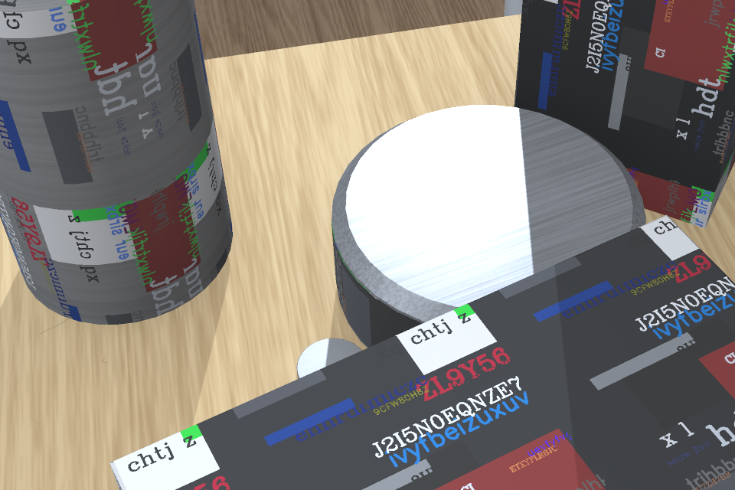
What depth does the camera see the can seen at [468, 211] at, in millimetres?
315 millimeters

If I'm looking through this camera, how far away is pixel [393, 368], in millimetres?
237 millimeters

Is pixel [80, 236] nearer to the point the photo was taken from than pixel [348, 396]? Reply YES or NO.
NO

